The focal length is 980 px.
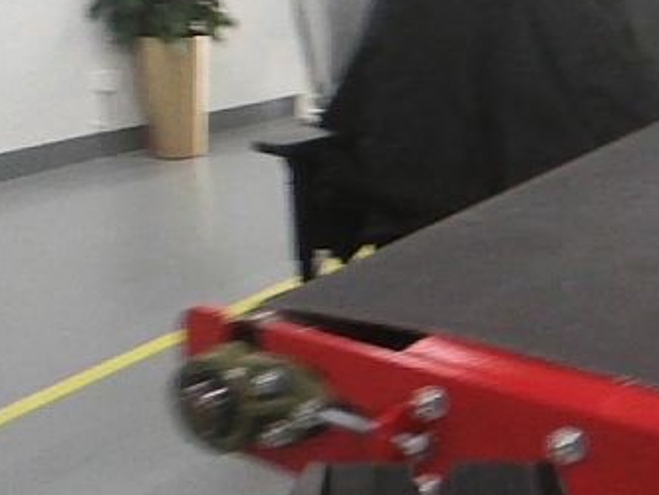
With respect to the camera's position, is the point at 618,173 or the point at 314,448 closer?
the point at 314,448

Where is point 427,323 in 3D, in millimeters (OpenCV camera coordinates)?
(56, 43, 561)

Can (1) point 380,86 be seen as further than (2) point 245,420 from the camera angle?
Yes

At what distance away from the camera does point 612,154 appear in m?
0.943

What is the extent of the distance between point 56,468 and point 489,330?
167.5 cm

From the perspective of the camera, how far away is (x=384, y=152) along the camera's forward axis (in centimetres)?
171.2

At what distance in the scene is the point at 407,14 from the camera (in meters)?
1.665

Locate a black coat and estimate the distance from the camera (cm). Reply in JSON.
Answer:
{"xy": [505, 34], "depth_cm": 152.4}

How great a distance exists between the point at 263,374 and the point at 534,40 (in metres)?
1.105

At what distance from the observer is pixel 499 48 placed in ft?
5.016

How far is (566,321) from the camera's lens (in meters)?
0.559

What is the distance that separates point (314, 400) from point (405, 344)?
59 millimetres

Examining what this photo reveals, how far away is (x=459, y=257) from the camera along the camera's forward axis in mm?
676

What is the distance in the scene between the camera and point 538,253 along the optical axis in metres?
0.677

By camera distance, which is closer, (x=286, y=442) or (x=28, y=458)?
(x=286, y=442)

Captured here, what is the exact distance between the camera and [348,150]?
1.750m

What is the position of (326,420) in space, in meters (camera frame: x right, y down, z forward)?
(-0.001, 0.090, 0.518)

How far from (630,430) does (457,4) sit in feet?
4.080
